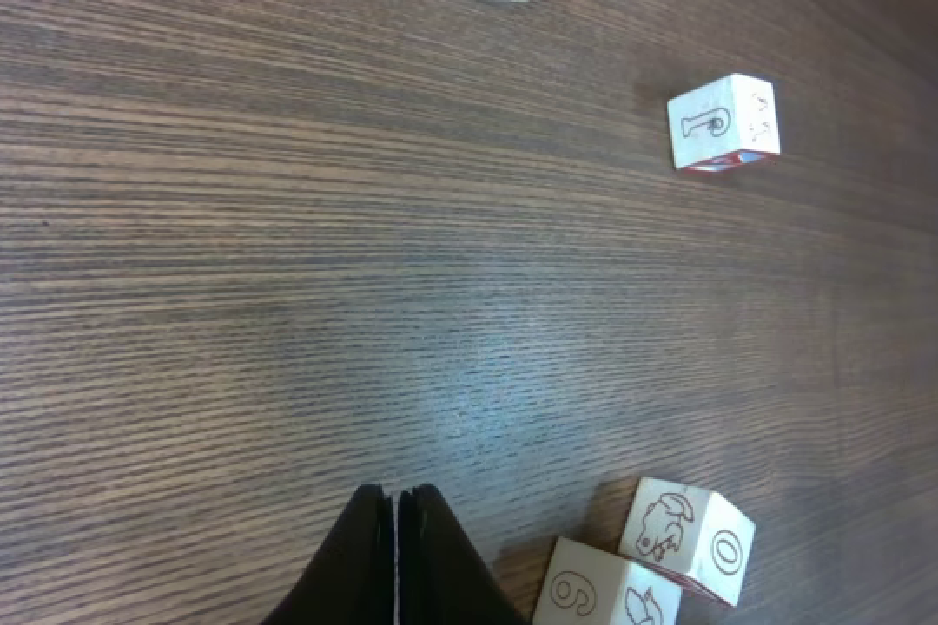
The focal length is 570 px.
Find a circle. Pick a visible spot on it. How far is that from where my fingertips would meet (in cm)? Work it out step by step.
Where the fingertips would meet: at (398, 513), depth ~ 9.5 cm
Circle: at (725, 540), depth ~ 19.0 cm
Ahead = object depth - fingertip depth = 19.0 - 9.5 = 9.5 cm
Right of the fingertips ~ 11.0 cm
Down from the fingertips ~ 4.4 cm
Straight-line distance = sqrt(ahead**2 + right**2 + down**2) = sqrt(9.5**2 + 11.0**2 + 4.4**2) = 15.2 cm
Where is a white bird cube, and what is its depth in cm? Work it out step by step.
Location: (725, 138)
Edges: (717, 80), (729, 168)
Size in the image = sqrt((729 - 717)**2 + (168 - 80)**2) = 89 px
Actual size ~ 3.6 cm
Depth = focal length * actual size / size in the image = 570 * 3.6 / 89 = 23.1 cm
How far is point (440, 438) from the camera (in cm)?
17.0
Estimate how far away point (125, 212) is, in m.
0.130
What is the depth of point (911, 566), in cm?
33.7
